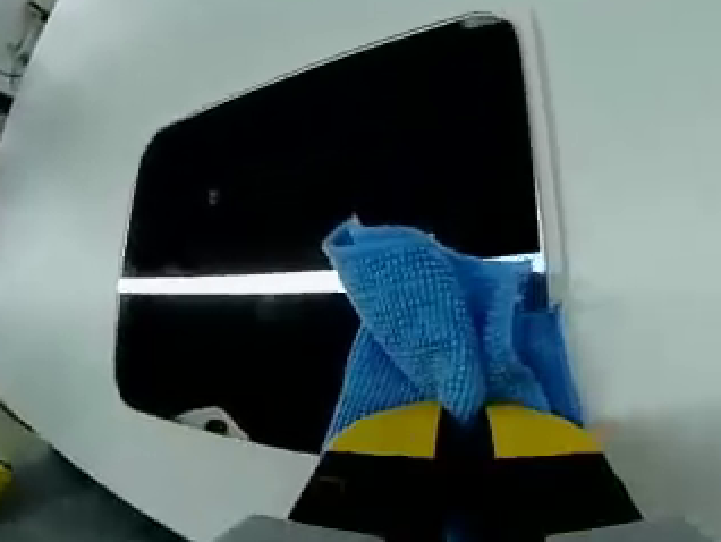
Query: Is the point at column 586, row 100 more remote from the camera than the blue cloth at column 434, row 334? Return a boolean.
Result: true
